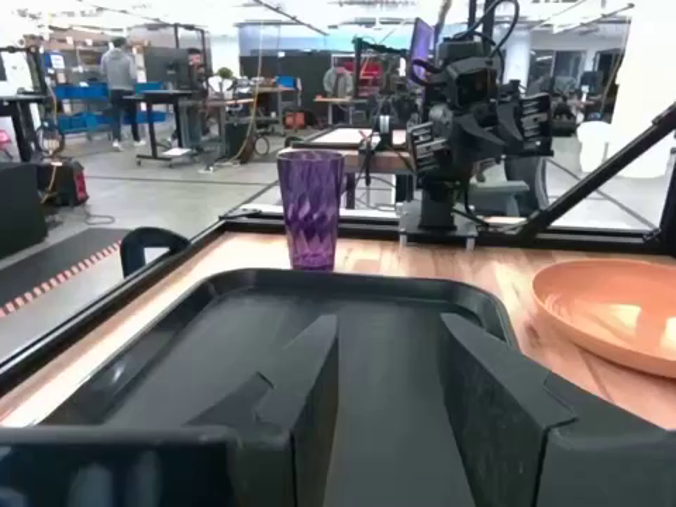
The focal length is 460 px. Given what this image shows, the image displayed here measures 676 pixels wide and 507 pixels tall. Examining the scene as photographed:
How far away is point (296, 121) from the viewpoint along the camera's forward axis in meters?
5.64

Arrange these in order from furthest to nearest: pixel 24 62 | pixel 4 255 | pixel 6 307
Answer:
pixel 24 62 > pixel 4 255 > pixel 6 307

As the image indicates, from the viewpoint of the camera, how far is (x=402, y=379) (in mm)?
395

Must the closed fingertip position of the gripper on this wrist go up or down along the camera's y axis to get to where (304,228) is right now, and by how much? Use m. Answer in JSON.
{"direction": "up", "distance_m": 0.052}

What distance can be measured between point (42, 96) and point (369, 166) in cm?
369.2

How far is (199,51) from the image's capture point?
5.41 m

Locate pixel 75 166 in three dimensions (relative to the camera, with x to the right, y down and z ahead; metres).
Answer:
(-2.241, -0.740, 3.957)

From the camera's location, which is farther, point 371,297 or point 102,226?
point 102,226

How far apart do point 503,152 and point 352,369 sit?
311 mm

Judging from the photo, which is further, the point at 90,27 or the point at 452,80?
the point at 90,27

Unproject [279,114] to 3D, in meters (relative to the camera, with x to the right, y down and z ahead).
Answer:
(-0.709, -1.702, 5.635)

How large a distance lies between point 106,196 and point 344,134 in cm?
307.7

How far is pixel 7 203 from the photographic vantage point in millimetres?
3138

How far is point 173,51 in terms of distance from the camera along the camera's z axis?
529.9cm

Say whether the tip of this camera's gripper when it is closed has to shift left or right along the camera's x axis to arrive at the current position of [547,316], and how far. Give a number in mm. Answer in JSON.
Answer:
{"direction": "right", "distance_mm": 203}

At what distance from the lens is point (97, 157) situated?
230.81 inches

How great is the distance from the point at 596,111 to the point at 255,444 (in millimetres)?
5668

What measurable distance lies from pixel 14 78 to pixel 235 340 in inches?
199.65

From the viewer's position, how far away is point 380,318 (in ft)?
1.65

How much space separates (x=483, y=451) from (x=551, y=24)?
563.5cm

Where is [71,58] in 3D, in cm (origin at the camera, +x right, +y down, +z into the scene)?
(-296.4, -217.1, 514.9)

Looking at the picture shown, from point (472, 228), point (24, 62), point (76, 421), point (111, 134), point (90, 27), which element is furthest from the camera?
point (111, 134)

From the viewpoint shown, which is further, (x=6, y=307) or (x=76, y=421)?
(x=6, y=307)

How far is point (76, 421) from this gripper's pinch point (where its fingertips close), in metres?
0.33

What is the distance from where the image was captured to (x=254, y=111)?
5.48 m

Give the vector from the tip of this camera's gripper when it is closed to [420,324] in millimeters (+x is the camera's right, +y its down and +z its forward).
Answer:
(76, 57, 382)

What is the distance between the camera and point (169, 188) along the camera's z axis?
4624 millimetres
